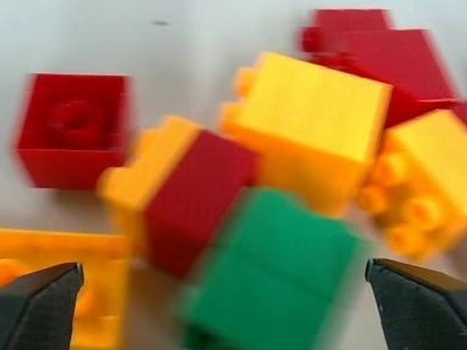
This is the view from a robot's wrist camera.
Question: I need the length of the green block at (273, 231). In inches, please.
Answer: about 1.2 inches

